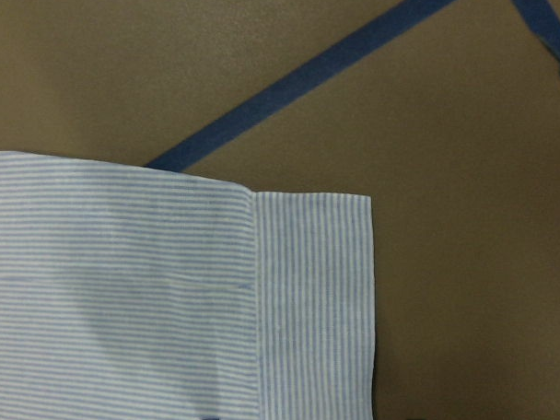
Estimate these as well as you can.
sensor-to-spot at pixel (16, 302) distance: 0.184 metres
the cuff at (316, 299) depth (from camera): 0.163 metres
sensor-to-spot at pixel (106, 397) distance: 0.176 metres
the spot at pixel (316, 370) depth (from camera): 0.162 metres
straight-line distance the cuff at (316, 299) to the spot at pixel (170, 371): 0.066 metres
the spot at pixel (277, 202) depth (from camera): 0.164 metres
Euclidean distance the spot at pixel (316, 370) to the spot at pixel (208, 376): 0.043 metres
